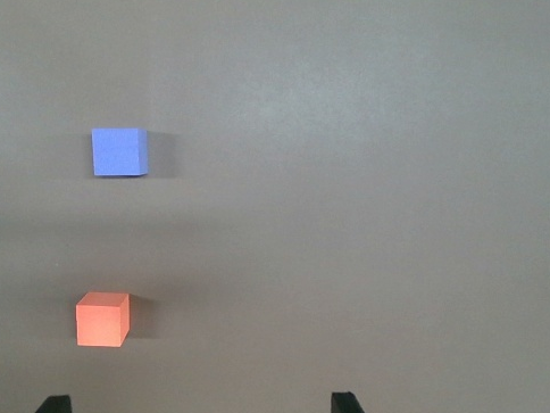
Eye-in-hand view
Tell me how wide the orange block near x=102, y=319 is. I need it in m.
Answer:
approx. 0.078 metres
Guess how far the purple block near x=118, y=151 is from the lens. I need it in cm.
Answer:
approx. 56.6 centimetres
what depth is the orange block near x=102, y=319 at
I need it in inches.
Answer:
approx. 24.1 inches
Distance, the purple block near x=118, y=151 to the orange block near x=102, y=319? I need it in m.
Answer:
approx. 0.230 metres
